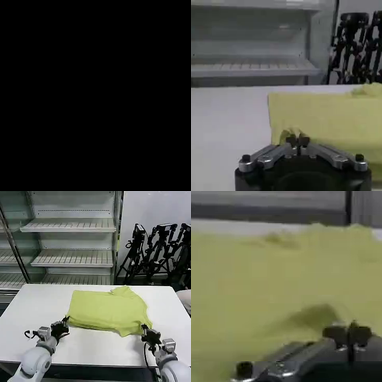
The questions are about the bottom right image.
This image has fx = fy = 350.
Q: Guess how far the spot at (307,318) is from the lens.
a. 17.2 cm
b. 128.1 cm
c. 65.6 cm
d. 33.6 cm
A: d
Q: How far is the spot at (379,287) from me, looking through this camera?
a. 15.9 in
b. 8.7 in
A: a
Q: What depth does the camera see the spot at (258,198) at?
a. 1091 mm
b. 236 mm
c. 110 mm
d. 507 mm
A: a
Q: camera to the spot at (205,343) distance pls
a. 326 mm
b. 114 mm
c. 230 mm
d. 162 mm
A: a
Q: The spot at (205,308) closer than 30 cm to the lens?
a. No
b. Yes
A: a
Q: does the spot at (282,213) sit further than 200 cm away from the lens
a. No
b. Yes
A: a
